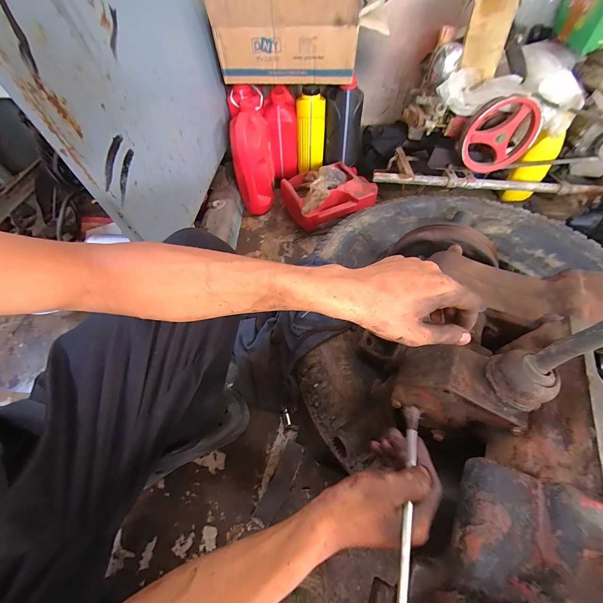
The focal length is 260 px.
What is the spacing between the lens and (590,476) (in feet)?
0.787

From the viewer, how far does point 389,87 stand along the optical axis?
0.897 metres

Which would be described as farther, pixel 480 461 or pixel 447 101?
pixel 447 101

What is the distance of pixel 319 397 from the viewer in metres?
0.440

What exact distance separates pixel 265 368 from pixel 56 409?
337 mm

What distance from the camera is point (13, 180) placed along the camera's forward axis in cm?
60.2

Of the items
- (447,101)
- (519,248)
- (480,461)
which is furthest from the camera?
(447,101)

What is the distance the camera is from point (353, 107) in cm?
79.7

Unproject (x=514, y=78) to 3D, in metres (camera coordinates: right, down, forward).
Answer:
(0.523, -0.549, 0.647)

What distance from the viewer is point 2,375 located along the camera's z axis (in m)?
0.651

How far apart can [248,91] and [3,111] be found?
1.842 feet

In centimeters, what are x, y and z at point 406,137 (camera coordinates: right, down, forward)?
(38.2, -59.6, 95.5)

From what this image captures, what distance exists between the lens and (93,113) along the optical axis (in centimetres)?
38.6

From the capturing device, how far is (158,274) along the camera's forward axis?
231 mm

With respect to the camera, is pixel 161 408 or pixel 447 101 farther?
pixel 447 101

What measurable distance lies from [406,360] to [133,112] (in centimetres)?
60.0

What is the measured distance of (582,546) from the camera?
0.208m

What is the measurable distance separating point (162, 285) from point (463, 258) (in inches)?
18.76

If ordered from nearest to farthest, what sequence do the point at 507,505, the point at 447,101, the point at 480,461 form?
1. the point at 507,505
2. the point at 480,461
3. the point at 447,101

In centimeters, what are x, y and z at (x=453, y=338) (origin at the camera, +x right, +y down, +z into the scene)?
(14.4, 3.5, 25.0)

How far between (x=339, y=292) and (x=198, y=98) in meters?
0.781

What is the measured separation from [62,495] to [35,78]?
0.467 meters

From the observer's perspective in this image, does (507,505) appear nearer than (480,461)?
Yes
